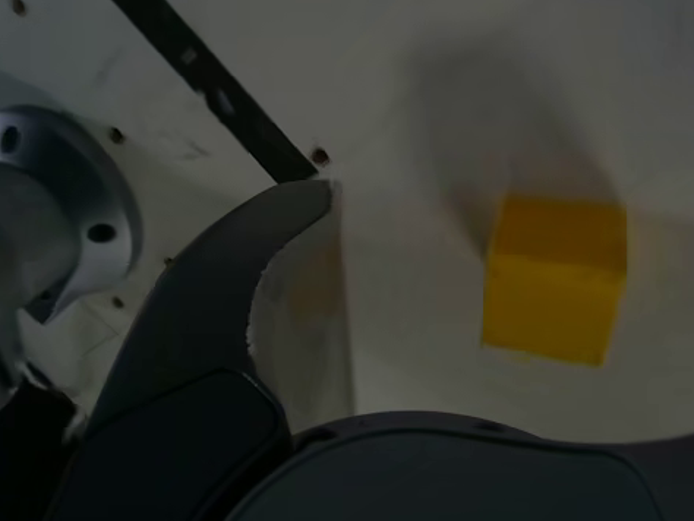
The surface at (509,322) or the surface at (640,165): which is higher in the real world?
surface at (509,322)
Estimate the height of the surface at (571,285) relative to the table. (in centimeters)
4.4
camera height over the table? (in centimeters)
19.4
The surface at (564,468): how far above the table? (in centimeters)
15.3
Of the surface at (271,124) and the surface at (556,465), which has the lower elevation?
surface at (271,124)
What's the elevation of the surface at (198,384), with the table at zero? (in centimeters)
15.4
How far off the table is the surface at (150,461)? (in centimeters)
16.4
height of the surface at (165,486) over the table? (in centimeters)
16.6
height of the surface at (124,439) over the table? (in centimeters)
16.3
